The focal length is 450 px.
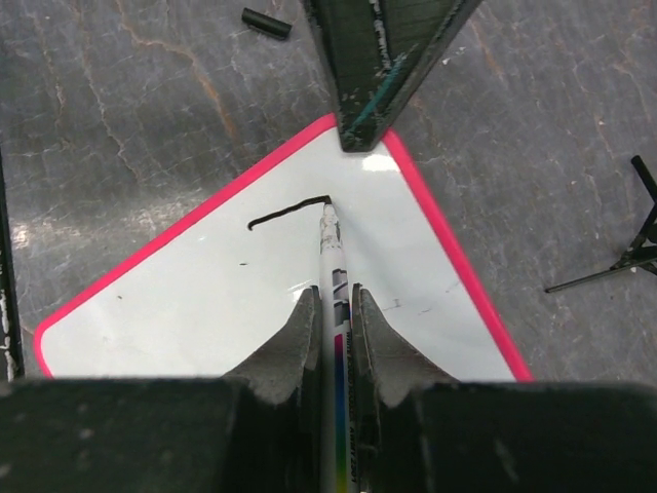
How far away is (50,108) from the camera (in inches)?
13.44

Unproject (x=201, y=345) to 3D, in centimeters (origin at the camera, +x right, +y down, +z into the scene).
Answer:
(-6.7, 5.2, 23.6)

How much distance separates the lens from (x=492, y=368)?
0.182 metres

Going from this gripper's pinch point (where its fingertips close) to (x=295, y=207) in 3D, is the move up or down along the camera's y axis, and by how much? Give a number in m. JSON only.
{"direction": "up", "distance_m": 0.034}

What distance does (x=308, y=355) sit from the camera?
0.087 meters

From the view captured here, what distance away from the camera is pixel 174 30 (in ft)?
1.211

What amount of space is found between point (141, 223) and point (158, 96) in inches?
4.10

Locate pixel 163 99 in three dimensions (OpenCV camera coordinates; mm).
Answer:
(-132, -118, 361)

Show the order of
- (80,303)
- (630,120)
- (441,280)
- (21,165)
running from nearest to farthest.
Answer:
(441,280)
(80,303)
(21,165)
(630,120)

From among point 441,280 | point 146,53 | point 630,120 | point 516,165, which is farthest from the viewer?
point 630,120

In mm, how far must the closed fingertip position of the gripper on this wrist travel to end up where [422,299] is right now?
54

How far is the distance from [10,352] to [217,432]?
361 millimetres

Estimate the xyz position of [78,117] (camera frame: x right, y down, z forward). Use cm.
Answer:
(-19.1, -9.9, 34.5)

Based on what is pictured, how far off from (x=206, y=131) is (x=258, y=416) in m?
0.357

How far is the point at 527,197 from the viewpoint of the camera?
427 millimetres

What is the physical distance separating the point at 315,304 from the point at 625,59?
538 mm

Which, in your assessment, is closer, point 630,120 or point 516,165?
point 516,165

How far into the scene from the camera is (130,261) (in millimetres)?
243

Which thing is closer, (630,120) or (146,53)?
(146,53)

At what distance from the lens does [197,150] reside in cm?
36.2

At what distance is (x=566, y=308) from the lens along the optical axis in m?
0.423

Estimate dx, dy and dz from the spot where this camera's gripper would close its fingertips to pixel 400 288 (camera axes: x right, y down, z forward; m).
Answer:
(0.027, 0.001, 0.042)

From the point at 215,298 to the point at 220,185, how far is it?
0.157 metres

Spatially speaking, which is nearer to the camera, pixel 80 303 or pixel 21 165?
pixel 80 303

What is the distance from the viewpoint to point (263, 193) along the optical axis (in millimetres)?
202

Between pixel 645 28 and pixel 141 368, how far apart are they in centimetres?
61.2

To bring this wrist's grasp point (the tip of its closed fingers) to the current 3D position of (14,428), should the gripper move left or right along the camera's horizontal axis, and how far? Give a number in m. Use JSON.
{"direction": "left", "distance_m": 0.027}
